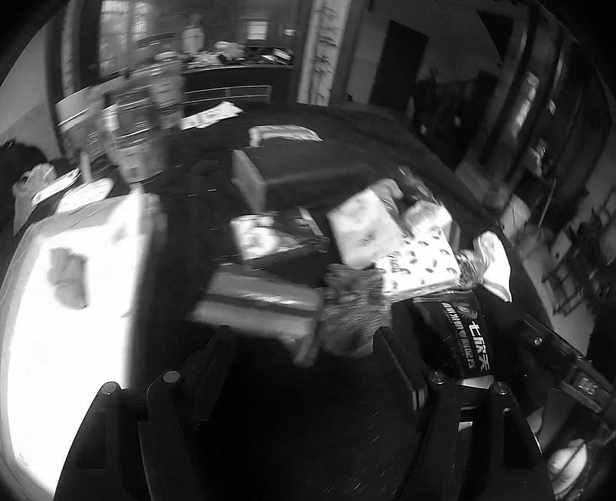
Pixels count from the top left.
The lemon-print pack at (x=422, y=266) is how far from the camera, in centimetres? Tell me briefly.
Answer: 18.4 cm or so.
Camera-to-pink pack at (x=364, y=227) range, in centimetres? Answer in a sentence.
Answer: I'd say 20.5 cm.
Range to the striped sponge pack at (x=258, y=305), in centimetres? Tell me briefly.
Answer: Approximately 16.7 cm.
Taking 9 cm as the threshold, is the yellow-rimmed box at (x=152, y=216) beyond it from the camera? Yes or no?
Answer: Yes
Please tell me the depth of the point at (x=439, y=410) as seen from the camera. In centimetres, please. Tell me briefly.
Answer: Roughly 5.4 cm from the viewpoint.
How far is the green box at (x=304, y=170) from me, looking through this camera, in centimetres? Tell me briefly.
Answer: 22.8 cm or so.
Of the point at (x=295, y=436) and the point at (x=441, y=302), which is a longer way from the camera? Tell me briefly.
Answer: Looks like the point at (x=441, y=302).
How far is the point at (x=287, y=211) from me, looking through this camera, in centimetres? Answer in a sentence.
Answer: That's 22.6 cm.
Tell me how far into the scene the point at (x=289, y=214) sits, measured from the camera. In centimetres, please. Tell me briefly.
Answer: Maybe 22.3 cm.
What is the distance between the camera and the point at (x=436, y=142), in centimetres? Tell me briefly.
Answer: About 231.0 cm.
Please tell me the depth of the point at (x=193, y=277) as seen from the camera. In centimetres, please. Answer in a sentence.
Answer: It's about 19.1 cm away.
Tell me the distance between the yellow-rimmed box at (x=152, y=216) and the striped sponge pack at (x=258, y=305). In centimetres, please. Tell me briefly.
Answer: Looks like 12.9 cm.
